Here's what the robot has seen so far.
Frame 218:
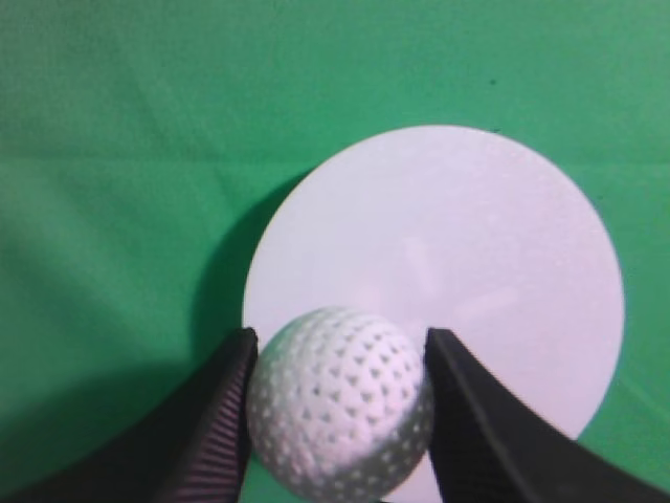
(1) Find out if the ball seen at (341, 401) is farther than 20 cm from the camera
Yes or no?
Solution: No
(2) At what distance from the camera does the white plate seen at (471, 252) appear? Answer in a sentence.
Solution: Seen from the camera, the white plate seen at (471, 252) lies at a depth of 16.5 cm.
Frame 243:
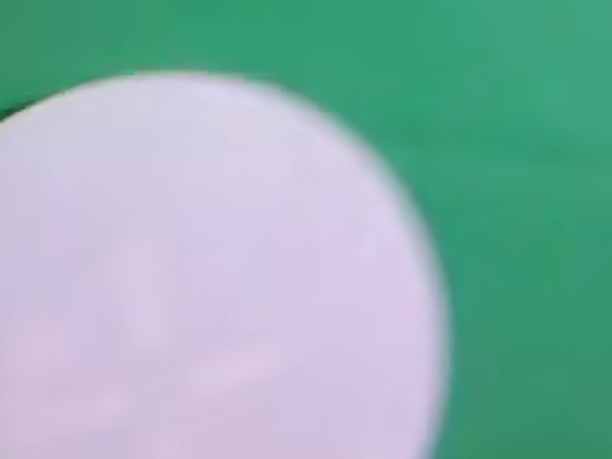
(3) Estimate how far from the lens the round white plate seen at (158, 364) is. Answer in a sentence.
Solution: The z-distance from the camera to the round white plate seen at (158, 364) is 22.6 cm.
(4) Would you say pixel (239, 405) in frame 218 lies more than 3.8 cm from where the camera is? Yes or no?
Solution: Yes
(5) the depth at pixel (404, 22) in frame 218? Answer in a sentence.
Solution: Along the camera's viewing axis, pixel (404, 22) in frame 218 is 17.1 cm out.
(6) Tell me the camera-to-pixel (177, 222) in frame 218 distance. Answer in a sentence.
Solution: The depth of pixel (177, 222) in frame 218 is 17.9 cm.
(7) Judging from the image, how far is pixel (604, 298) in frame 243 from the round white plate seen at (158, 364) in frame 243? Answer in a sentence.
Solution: A string stretched from pixel (604, 298) in frame 243 to the round white plate seen at (158, 364) in frame 243 would measure 9.6 cm.
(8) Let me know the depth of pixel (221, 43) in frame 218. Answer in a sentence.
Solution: Looking through the camera, pixel (221, 43) in frame 218 is about 17.6 cm away.
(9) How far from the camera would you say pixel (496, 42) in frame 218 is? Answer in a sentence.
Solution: Relative to the camera, pixel (496, 42) in frame 218 sits at a depth of 16.9 cm.
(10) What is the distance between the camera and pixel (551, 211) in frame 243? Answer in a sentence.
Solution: The z-distance from the camera to pixel (551, 211) in frame 243 is 24.2 cm.
